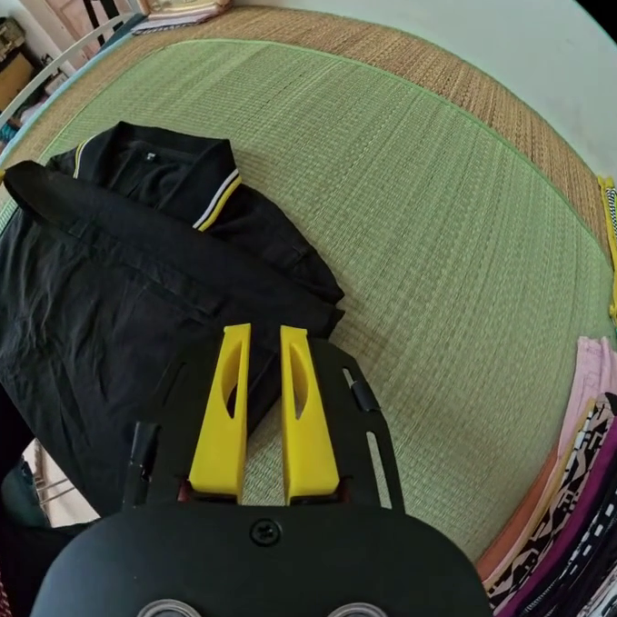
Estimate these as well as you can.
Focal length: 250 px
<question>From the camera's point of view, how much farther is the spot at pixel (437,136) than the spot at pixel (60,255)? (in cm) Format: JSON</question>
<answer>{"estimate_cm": 9.6}</answer>
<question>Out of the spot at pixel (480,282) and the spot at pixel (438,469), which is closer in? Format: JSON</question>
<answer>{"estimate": "spot at pixel (438,469)"}</answer>
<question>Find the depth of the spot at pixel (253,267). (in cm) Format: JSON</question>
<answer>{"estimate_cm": 29.5}</answer>
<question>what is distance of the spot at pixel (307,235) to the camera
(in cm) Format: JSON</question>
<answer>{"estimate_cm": 34.9}</answer>
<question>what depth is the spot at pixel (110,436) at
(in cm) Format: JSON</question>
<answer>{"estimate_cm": 24.8}</answer>
